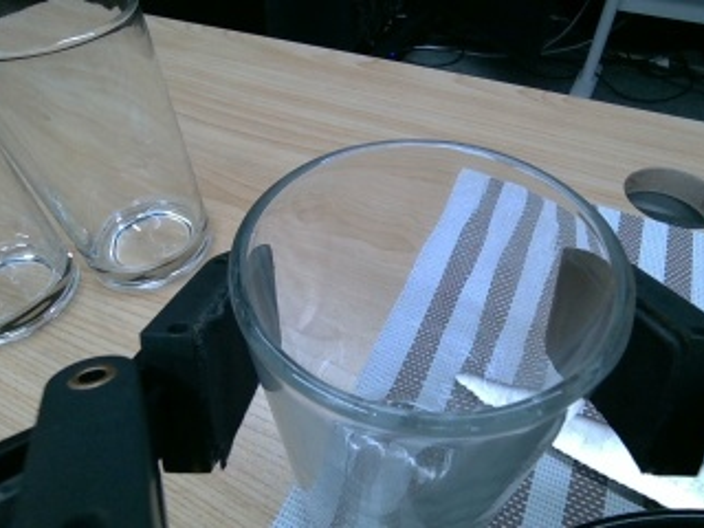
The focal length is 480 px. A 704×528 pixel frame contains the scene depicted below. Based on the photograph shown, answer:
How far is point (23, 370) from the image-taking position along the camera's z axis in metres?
0.20

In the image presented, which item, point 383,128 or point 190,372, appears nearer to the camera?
point 190,372

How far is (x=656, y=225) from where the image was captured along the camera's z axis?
23.0 cm

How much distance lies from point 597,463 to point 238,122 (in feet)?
0.89

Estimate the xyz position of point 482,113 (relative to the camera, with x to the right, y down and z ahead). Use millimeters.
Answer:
(85, -98, 305)

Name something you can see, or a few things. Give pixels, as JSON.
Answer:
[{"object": "clear drinking glass", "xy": [394, 463]}]

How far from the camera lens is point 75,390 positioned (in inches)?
2.53

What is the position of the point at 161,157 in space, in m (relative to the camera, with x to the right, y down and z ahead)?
(-0.073, -0.041, 0.187)

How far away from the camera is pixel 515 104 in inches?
12.22

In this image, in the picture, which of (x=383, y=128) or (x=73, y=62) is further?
(x=383, y=128)

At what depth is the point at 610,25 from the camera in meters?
1.37

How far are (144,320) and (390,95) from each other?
214mm

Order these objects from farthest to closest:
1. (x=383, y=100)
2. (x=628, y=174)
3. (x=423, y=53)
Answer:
(x=423, y=53) > (x=383, y=100) > (x=628, y=174)

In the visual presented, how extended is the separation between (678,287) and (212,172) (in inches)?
9.60

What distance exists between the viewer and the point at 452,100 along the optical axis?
31.8 centimetres

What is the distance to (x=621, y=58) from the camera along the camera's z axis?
1.66 metres

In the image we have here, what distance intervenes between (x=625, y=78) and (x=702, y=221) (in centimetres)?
165.1

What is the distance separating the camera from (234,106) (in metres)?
0.33
